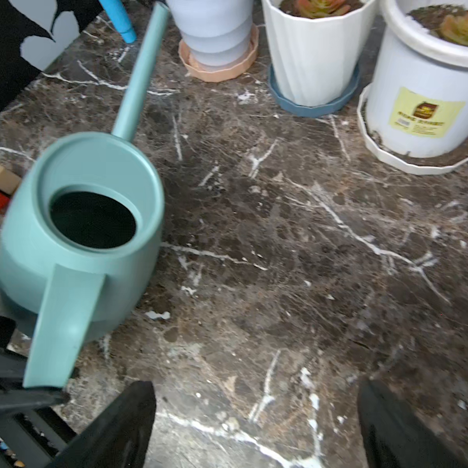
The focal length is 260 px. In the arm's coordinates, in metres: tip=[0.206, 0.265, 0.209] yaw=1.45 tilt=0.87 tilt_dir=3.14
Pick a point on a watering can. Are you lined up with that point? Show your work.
Watering can: at (77, 249)
Spot straight below the gripper: (279, 370)
Error right in the picture: about -0.097 m
Error up in the picture: about 0.059 m
Picture right, in the arm's axes = (cos(yaw), sin(yaw)) = (cos(1.45), sin(1.45)) = (0.121, 0.993)
Picture up, in the arm's axes = (-sin(yaw), cos(yaw)) = (-0.993, 0.121)
Move = error right * picture right + error up * picture up = -0.097 * (0.121, 0.993) + 0.059 * (-0.993, 0.121) = (-0.070, -0.089) m
New position = tip + move = (0.206, 0.265) + (-0.070, -0.089) = (0.136, 0.176) m
Distance to move = sqrt((-0.070)^2 + (-0.089)^2) = 0.113 m
Lined up (within 0.02 m)? 0.113 >= 0.02, so no
